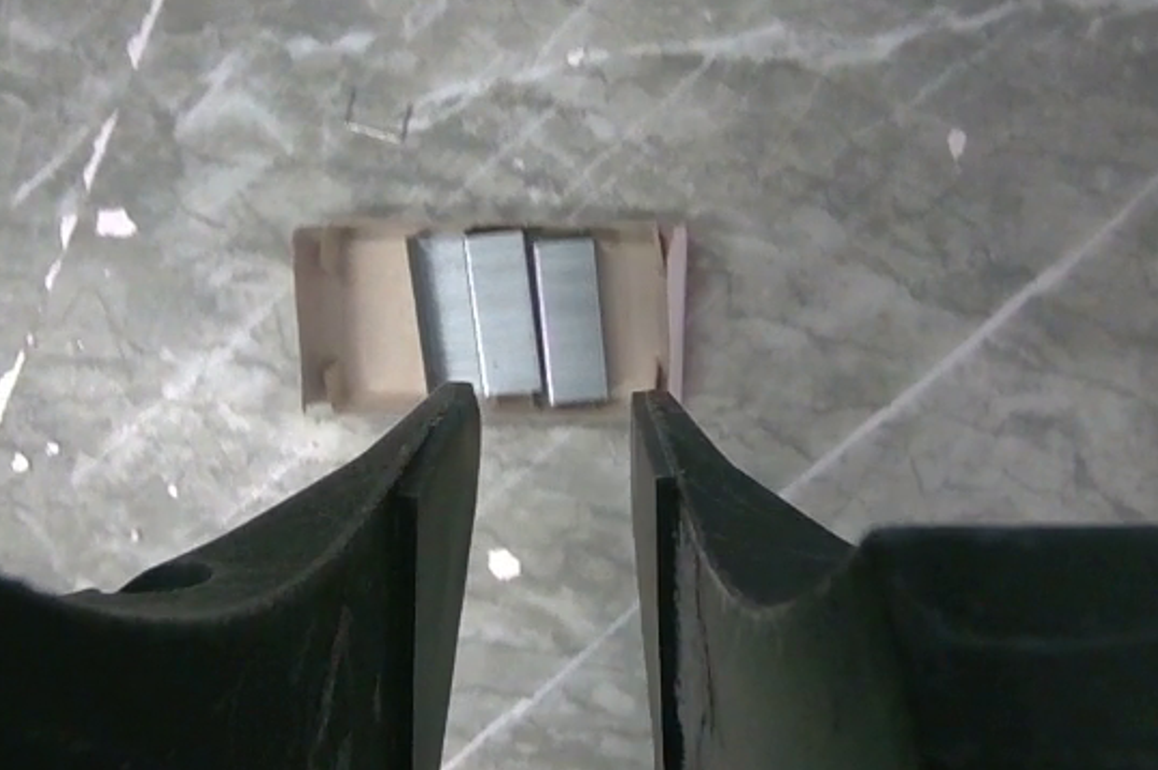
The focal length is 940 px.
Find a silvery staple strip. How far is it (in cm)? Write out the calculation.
Location: (569, 306)
Endpoints: (562, 239), (578, 404)
Apparent size = sqrt((578 - 562)^2 + (404 - 239)^2) = 166 px
True size: about 3.5 cm
Distance from the camera = focal length * true size / apparent size = 940 * 3.5 / 166 = 19.8 cm
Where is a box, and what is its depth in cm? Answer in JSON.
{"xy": [354, 280], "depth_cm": 19.9}
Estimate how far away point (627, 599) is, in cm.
20.6
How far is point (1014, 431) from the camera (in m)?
0.196
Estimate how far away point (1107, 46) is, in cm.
18.5
